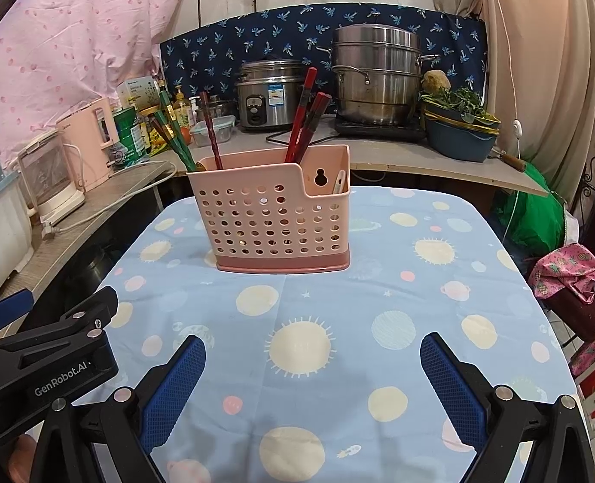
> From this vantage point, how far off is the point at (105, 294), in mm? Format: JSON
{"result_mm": 128}
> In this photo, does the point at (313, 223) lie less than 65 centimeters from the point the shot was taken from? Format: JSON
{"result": true}
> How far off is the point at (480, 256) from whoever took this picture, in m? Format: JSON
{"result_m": 0.334}
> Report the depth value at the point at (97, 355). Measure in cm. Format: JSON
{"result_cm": 8.2}
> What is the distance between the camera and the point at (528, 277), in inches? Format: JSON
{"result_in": 26.4}
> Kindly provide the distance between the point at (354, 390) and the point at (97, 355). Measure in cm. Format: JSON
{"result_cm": 20.5}
